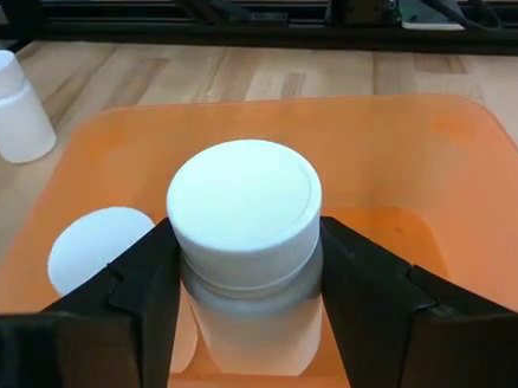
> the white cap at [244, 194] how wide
about 1.5 inches
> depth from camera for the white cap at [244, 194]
about 4.1 inches
